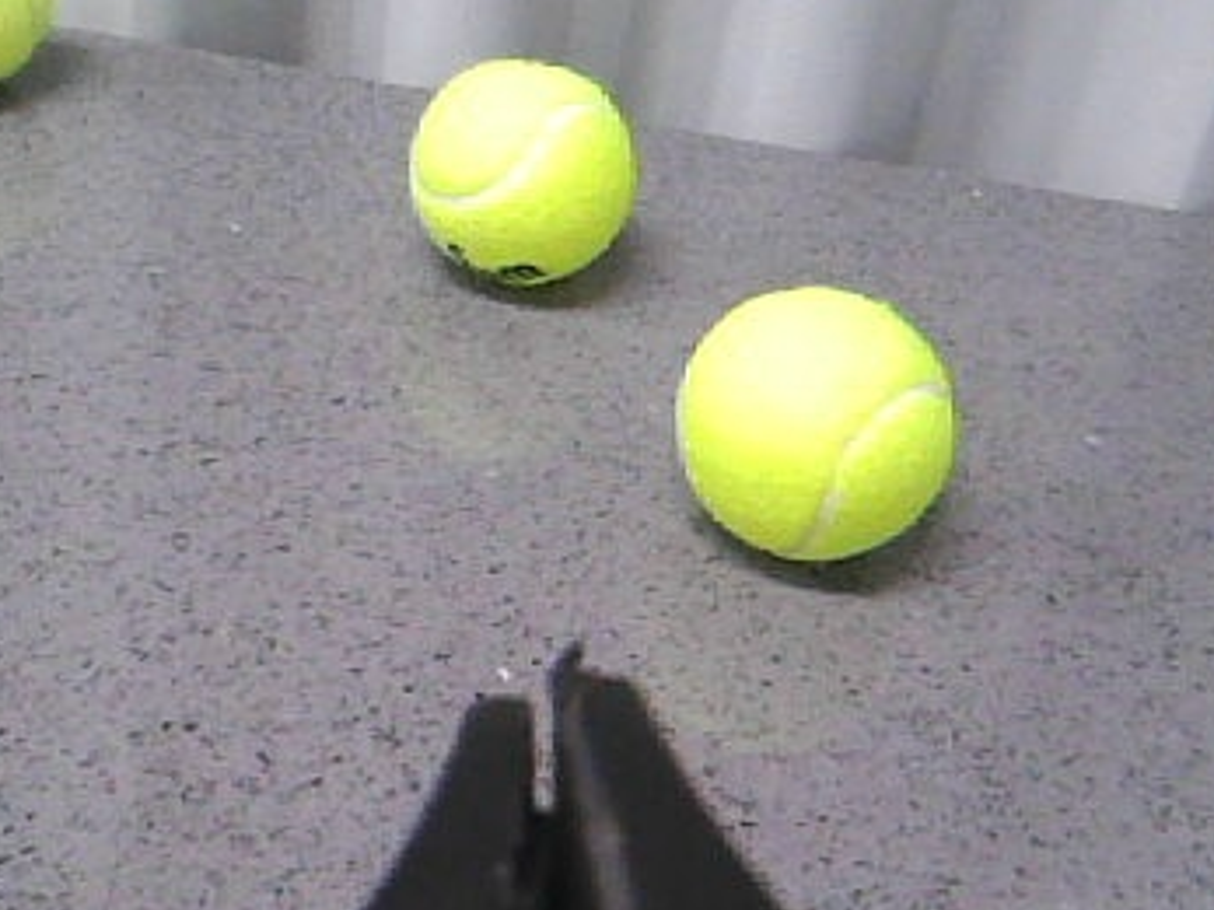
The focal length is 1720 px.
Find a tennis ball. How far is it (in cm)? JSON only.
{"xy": [809, 404], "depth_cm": 39.7}
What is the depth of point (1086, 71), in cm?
64.5
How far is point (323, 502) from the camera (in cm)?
42.3
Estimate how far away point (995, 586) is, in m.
0.431
